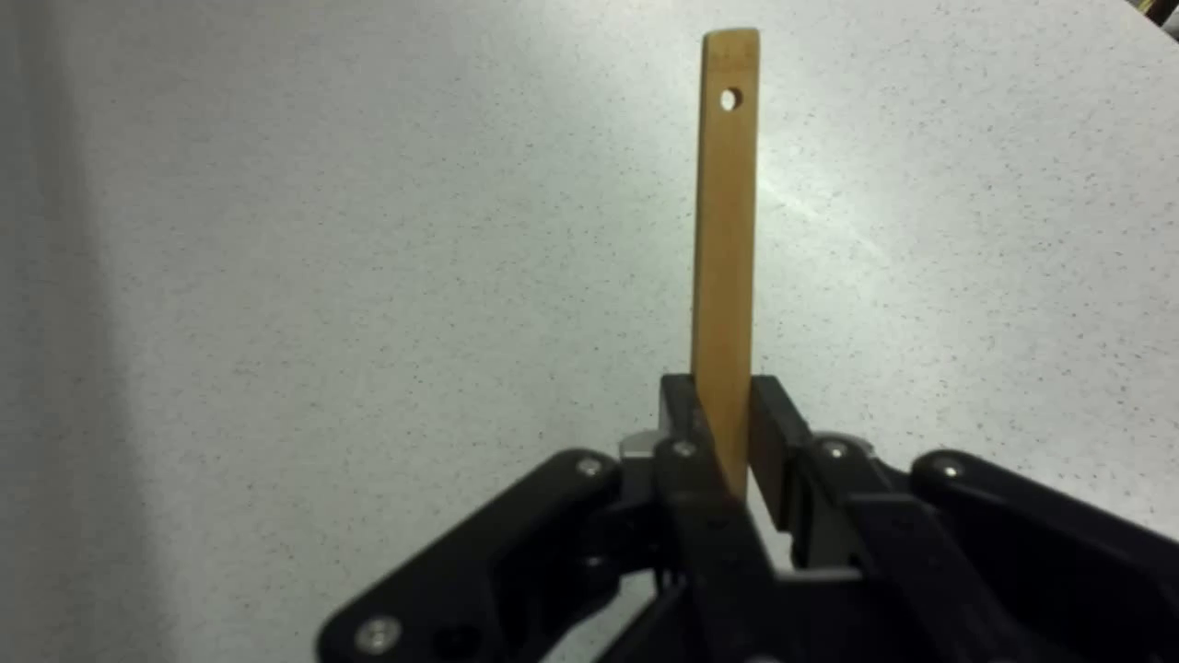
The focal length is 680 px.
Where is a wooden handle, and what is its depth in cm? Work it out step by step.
Position in the image: (726, 176)
Opposite edges: (695, 261), (753, 263)
Span in pixels = √((753 - 695)² + (263 - 261)²) = 58 px
True span ≈ 1.4 cm
Distance from the camera = focal length × true span / span in pixels = 680 × 1.4 / 58 = 16.4 cm
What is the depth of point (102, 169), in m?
0.465
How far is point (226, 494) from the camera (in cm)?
36.3
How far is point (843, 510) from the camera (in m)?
0.103
